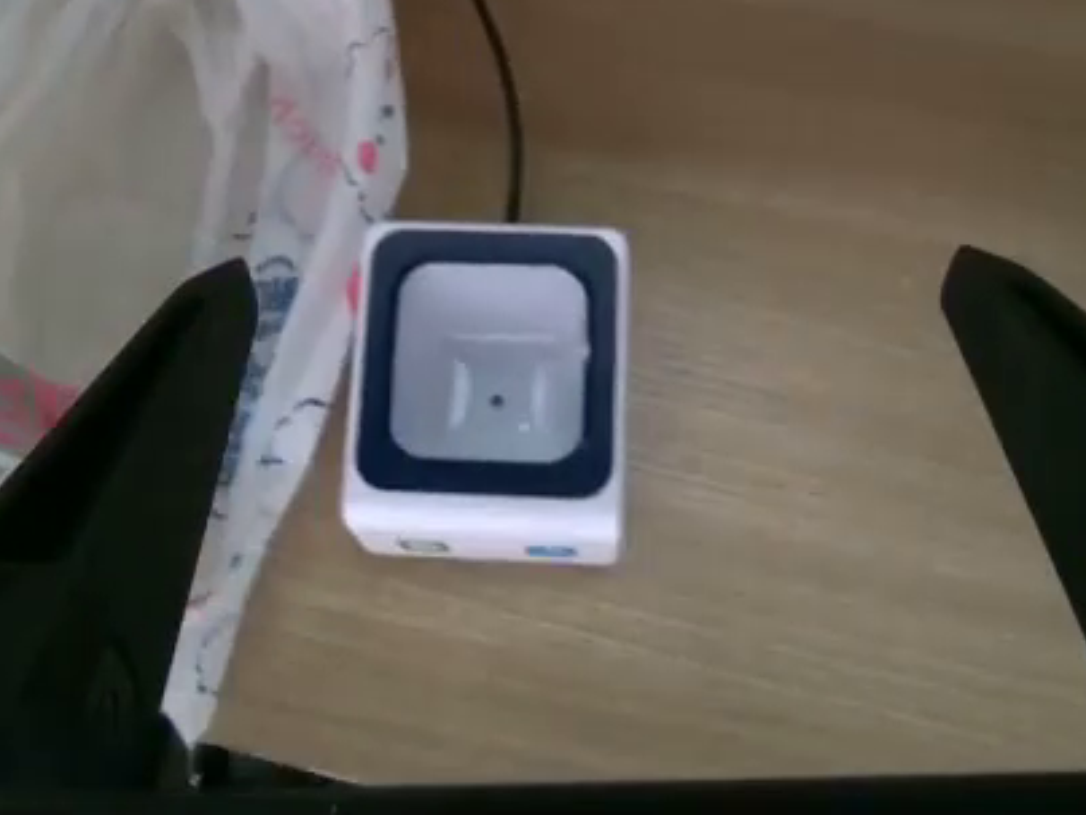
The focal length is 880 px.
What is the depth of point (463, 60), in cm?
42.0
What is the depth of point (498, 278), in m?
0.32
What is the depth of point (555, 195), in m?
0.40
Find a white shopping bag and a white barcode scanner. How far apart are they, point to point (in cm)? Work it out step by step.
White shopping bag: at (84, 111), depth ≈ 38.5 cm
White barcode scanner: at (485, 429), depth ≈ 30.9 cm
Difference in the image plane ≈ 22.1 cm
Depth difference = 38.5 − 30.9 = 7.6 cm
Total distance = √(difference in the image plane² + depth difference²) = √(22.1² + 7.6²) = 23.4 cm
